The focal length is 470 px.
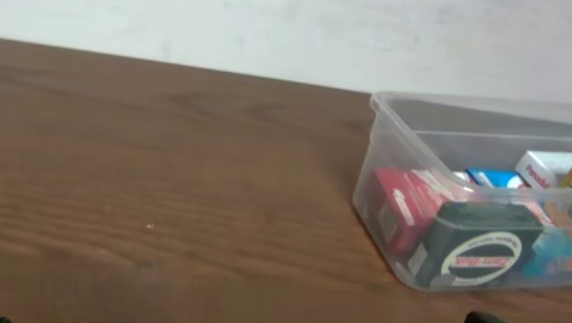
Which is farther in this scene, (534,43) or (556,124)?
(534,43)

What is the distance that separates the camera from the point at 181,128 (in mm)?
460

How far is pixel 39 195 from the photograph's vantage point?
0.33m

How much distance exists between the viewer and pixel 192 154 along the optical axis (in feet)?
1.40

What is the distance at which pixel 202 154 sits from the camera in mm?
429

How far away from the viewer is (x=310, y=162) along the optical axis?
0.46 m

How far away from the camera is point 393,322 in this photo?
1.036 ft

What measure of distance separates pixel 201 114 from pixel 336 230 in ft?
0.66

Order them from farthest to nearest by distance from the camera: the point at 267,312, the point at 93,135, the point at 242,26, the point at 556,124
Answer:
the point at 242,26
the point at 556,124
the point at 93,135
the point at 267,312

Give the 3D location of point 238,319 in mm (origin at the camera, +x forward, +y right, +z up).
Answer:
(285, -30, -98)

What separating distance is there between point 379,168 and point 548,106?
19.2cm

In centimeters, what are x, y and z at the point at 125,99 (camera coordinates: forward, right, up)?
(48.3, -17.2, 6.6)

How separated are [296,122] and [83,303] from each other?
1.042ft

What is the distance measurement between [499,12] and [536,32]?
0.06 meters

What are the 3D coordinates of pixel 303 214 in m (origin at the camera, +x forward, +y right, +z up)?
(0.389, 0.013, -0.044)

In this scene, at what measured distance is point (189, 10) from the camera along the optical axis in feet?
1.80

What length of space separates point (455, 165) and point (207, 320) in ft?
0.90

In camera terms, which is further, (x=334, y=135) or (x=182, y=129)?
(x=334, y=135)

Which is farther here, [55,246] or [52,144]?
[52,144]

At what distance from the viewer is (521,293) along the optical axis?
1.212 ft

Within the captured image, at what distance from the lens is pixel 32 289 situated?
0.26 meters

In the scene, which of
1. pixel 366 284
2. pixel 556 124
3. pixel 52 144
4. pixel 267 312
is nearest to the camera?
pixel 267 312

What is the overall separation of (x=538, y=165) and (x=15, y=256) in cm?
42.5
